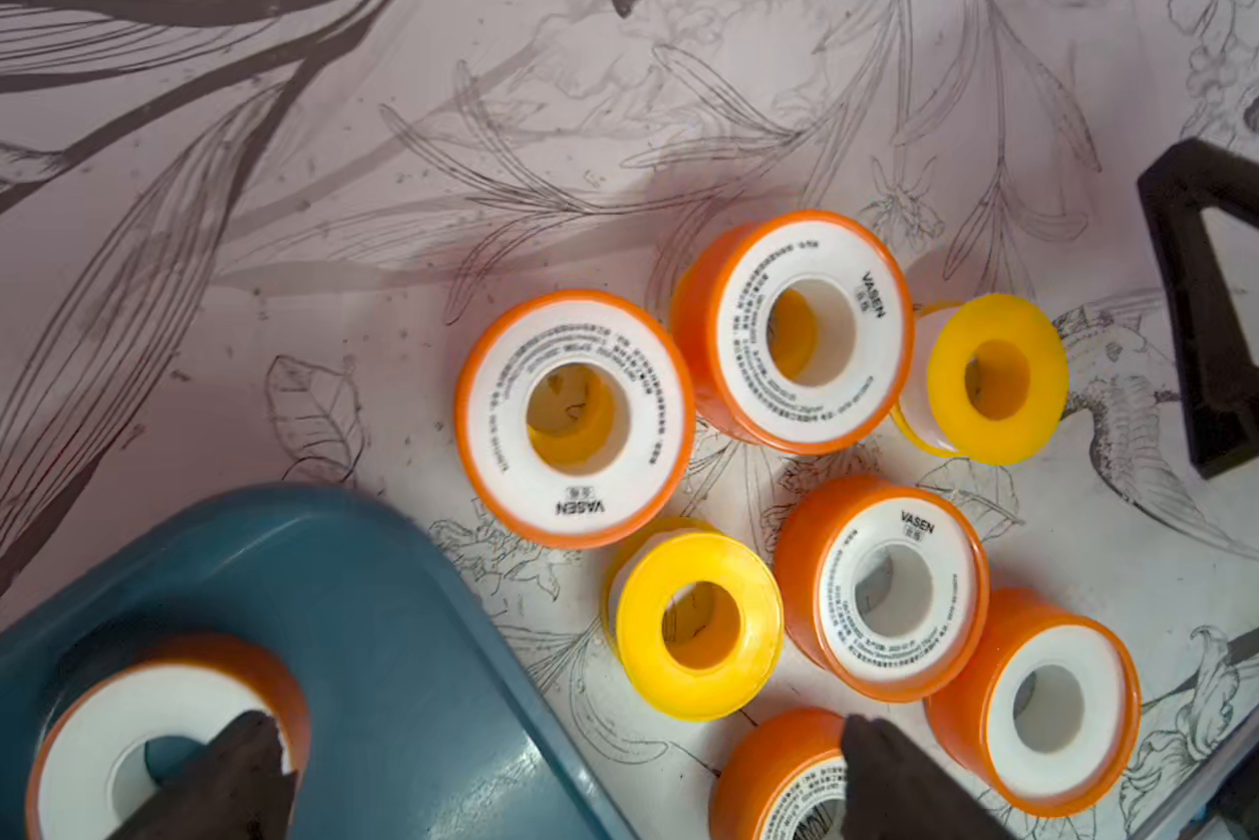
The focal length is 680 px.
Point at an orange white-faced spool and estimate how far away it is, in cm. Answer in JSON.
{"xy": [824, 293], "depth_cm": 21.7}
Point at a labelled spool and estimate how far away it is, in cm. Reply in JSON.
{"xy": [576, 393], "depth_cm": 22.1}
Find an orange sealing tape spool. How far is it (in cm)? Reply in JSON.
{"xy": [877, 556], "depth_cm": 24.2}
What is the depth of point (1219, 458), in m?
0.175
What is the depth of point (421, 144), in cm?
22.9
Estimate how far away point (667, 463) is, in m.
0.199
